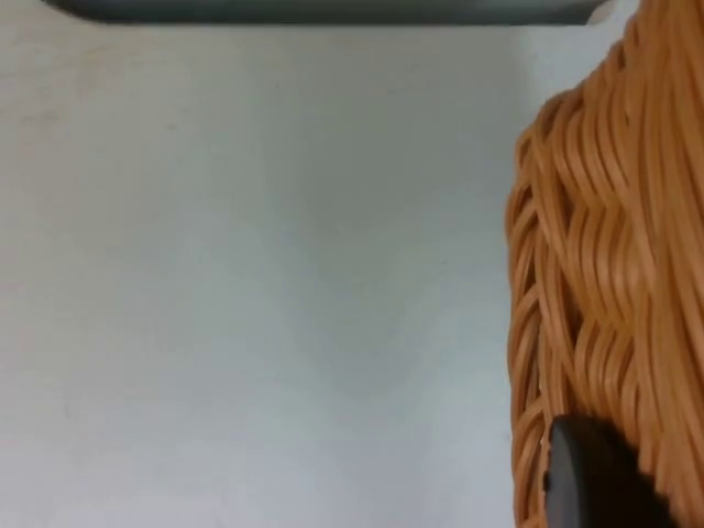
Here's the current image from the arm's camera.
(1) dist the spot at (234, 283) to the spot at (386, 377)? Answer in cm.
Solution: They're about 9.9 cm apart.
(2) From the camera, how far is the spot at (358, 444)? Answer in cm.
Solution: 35.2 cm from the camera.
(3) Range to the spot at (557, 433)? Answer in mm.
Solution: That's 125 mm.
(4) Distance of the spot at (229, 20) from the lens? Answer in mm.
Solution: 344 mm, roughly.
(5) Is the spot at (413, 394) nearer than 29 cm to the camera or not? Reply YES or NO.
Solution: NO
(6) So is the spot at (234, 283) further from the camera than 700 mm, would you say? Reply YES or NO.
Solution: NO
